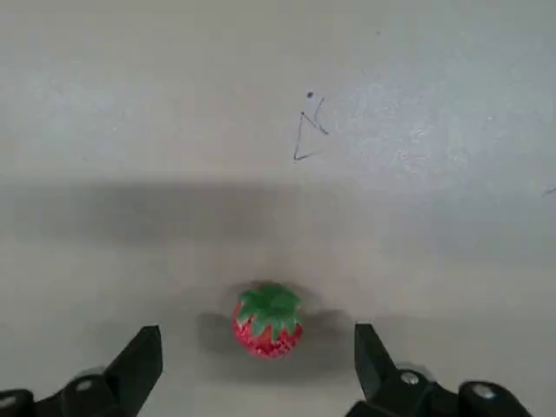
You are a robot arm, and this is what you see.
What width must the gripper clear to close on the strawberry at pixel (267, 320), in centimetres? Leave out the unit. 3.2
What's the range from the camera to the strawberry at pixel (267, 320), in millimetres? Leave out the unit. 147
